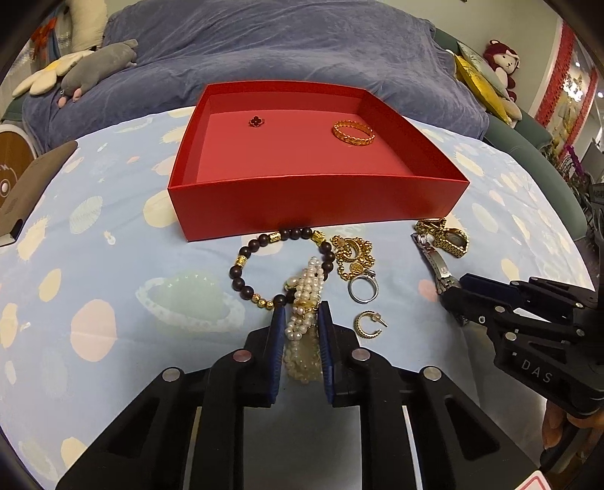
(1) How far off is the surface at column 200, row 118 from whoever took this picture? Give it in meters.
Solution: The surface at column 200, row 118 sits about 0.206 m away.
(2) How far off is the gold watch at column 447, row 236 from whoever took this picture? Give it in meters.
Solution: The gold watch at column 447, row 236 sits about 0.182 m away.
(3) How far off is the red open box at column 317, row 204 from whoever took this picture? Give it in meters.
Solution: The red open box at column 317, row 204 sits about 0.154 m away.
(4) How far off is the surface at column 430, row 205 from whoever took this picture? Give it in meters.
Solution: The surface at column 430, row 205 sits about 0.184 m away.
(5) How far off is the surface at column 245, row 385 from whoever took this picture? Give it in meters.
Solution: The surface at column 245, row 385 sits about 0.068 m away.
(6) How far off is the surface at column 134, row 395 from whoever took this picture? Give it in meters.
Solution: The surface at column 134, row 395 sits about 0.088 m away.
